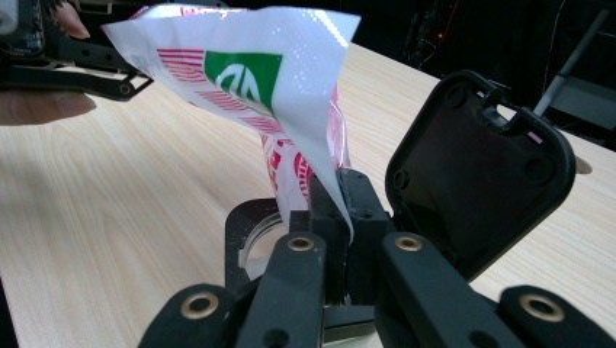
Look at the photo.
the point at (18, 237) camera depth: 23.0 cm
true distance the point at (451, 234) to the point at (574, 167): 5.0 cm
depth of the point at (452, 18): 180.1 cm
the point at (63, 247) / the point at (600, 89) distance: 184.4 cm
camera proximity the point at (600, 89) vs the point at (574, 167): The point at (574, 167)
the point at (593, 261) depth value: 26.9 cm
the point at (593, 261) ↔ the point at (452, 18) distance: 190.6 cm
